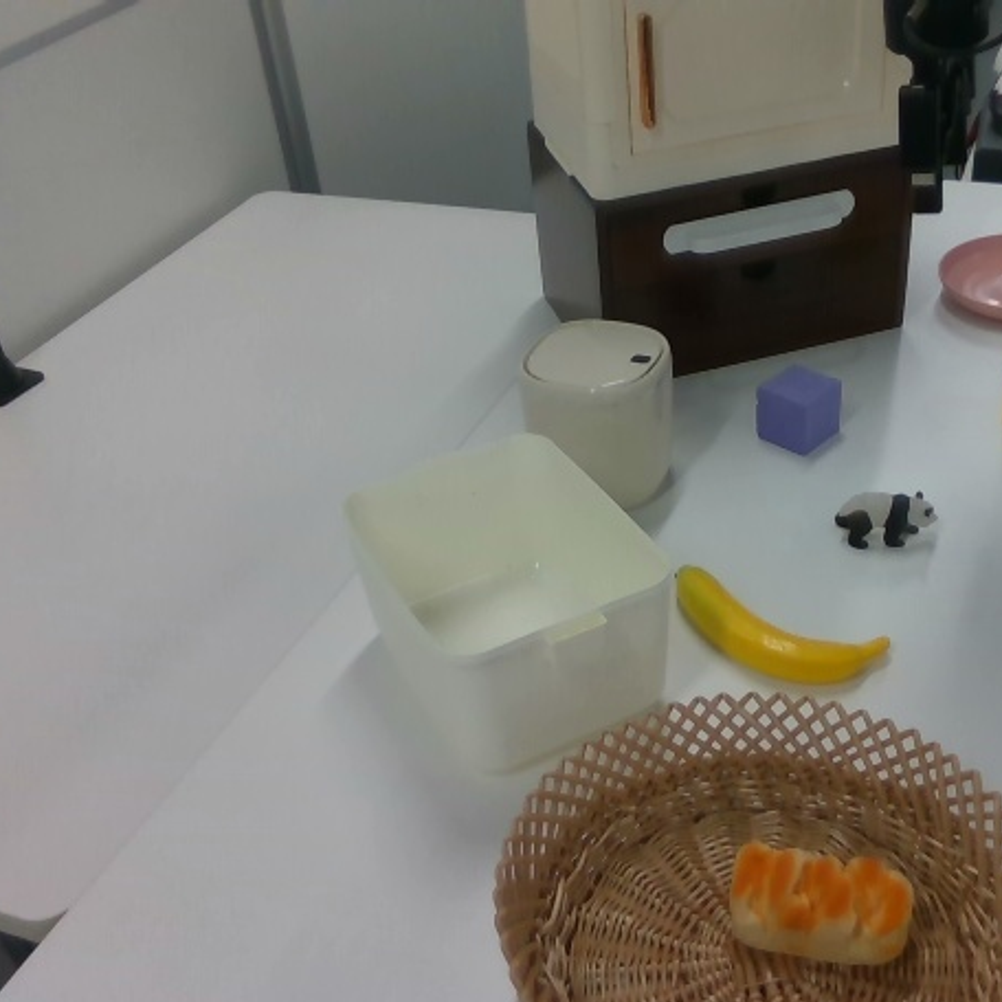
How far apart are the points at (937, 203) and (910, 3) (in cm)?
14.7
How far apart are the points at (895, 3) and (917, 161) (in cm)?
11.1
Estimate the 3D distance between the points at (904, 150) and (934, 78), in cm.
5.5
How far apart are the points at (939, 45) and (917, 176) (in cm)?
9.4
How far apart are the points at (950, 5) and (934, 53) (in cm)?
3.4
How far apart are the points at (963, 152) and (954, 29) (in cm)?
14.4
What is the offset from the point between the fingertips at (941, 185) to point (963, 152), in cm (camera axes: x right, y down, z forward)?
2.3, -3.2, 2.2
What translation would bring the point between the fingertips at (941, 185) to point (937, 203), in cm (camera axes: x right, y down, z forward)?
-1.4, 2.4, -4.2
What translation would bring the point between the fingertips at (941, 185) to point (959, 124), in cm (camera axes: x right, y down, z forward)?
1.6, -5.1, 0.9
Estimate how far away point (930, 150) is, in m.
0.968
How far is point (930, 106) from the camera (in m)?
0.953
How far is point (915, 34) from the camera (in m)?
0.959
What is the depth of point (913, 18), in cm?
95.3
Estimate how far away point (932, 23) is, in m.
0.949
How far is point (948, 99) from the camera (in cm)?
98.7
